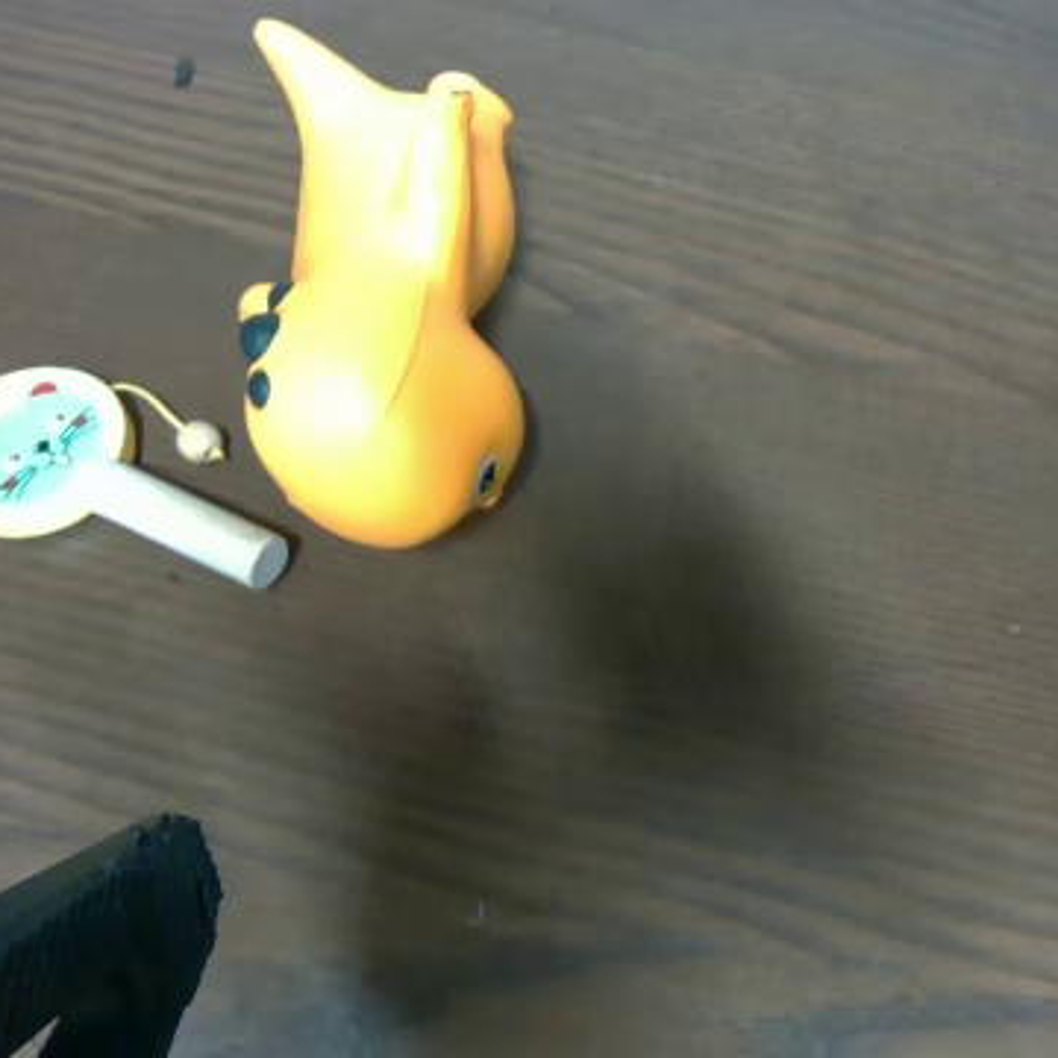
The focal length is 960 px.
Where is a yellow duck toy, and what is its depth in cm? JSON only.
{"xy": [386, 421], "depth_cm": 21.5}
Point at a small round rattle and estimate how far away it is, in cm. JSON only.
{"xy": [33, 442], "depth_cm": 25.5}
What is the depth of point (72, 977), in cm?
7.7
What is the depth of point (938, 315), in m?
0.331
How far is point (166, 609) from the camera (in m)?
0.247
